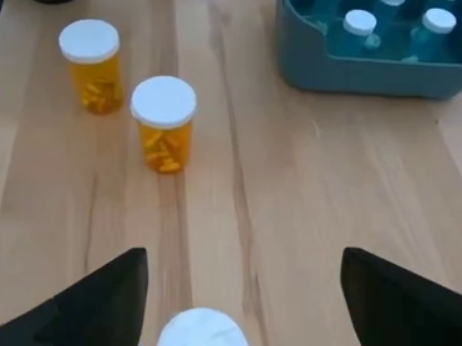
**Question:** To centre the blue bin at (318, 71) by extending the frame, which side should I extend, right or left?
**Answer:** right

**Question:** If the photo were rotated 180 degrees, would the close white cap at (87, 36) be to the left or right of the bottle at (440, 21)?
**Answer:** right

**Question:** A crop window starts centred on the image; to move it farther from the bottle at (440, 21), should it slide right or left?
**Answer:** left

